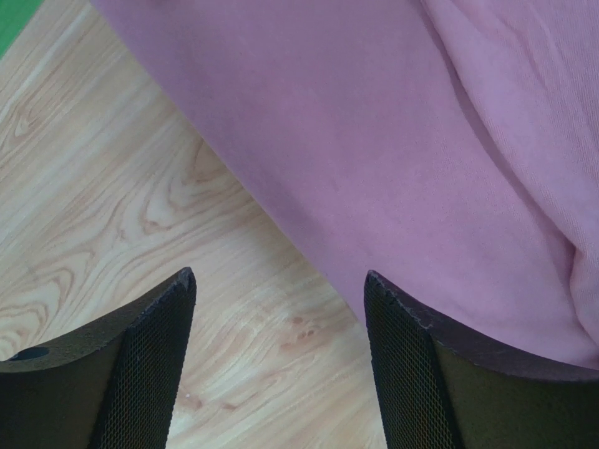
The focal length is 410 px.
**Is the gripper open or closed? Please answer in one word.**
Open

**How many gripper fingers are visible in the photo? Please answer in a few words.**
Two gripper fingers

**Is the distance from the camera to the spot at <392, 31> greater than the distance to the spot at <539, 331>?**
nope

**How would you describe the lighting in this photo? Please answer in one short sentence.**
The lighting is soft and even, without harsh glare.

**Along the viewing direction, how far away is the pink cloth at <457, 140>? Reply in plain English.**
Approximately 186 millimetres.

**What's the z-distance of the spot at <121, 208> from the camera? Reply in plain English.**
Its depth is about 194 millimetres.

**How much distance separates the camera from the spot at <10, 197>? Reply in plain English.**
Depth: 189 millimetres.

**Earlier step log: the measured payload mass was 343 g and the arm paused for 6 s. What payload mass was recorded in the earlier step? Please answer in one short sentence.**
The recorded payload mass was 343 g.

